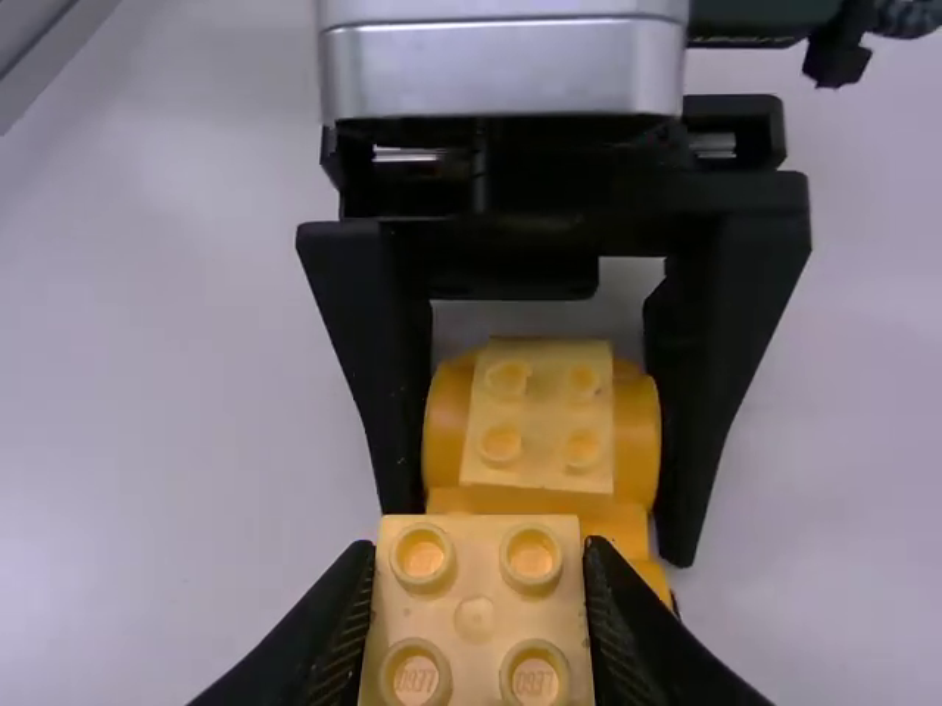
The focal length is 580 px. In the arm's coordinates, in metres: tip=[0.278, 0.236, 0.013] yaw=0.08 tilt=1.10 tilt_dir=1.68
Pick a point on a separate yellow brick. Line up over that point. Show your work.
Separate yellow brick: at (474, 596)
Going straight down, the gripper lands at: (477, 571)
Gap right in the picture ≈ 0.001 m
Gap up in the picture ≈ -0.006 m
Picture right, in the arm's axes = (cos(yaw), sin(yaw)) = (cos(0.08), sin(0.08)) = (0.997, 0.080)
Picture up, in the arm's axes = (-sin(yaw), cos(yaw)) = (-0.080, 0.997)
Move = gap right × picture right + gap up × picture up = 0.001 × (0.997, 0.080) + (-0.006) × (-0.080, 0.997) = (0.001, -0.006) m
New position = tip + move = (0.278, 0.236) + (0.001, -0.006) = (0.279, 0.230) m
Distance to move = √(0.001² + (-0.006)²) = 0.006 m
Already lined up (within 0.02 m)? 0.006 < 0.02, so yes
